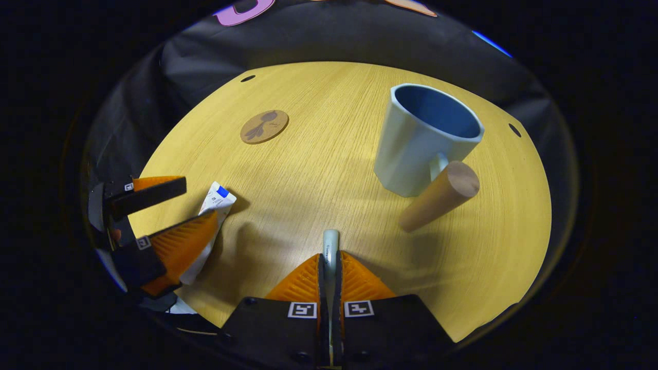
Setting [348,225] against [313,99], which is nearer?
[348,225]

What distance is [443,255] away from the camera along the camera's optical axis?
133 mm

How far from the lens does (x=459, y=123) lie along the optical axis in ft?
0.330

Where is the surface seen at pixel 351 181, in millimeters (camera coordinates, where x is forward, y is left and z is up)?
(182, -24, 9)

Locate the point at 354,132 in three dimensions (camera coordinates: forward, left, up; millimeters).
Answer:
(216, -34, 90)

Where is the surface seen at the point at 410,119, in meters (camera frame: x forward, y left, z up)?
(0.085, -0.050, 0.049)

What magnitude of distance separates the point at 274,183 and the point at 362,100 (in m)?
0.223

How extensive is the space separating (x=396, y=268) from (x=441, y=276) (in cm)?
5.9

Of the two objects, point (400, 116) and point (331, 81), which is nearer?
point (400, 116)

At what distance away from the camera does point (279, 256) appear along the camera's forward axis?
0.492ft

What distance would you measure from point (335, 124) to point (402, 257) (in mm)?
216

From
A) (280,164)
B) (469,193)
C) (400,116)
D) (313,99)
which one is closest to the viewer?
(469,193)

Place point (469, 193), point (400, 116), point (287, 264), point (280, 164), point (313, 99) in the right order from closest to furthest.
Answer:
point (469, 193)
point (400, 116)
point (287, 264)
point (280, 164)
point (313, 99)

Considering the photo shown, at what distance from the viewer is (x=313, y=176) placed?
0.620 ft

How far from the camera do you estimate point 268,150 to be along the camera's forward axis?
0.704 feet

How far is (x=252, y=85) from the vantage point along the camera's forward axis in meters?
0.348

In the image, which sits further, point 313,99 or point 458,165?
point 313,99

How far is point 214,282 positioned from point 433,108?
0.328 meters

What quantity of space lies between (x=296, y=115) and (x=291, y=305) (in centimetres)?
27.9

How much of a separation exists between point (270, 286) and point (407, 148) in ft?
0.627

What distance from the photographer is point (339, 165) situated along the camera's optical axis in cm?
19.3

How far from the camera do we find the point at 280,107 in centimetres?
26.3

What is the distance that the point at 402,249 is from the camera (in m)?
0.143
